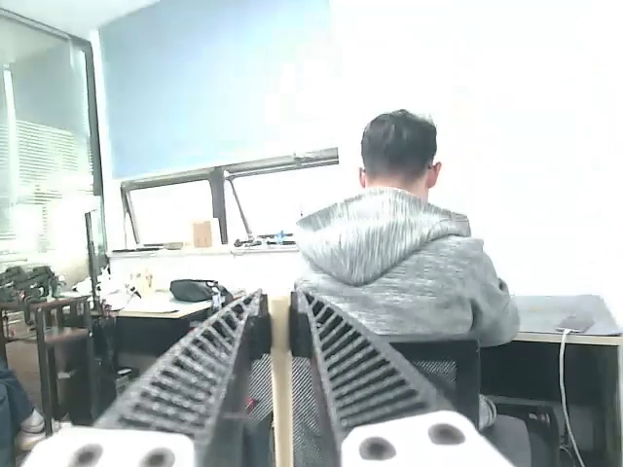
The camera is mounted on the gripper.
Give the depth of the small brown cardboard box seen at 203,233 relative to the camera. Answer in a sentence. Looking through the camera, the small brown cardboard box seen at 203,233 is about 259.2 cm away.
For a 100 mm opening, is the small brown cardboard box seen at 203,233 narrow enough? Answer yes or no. no
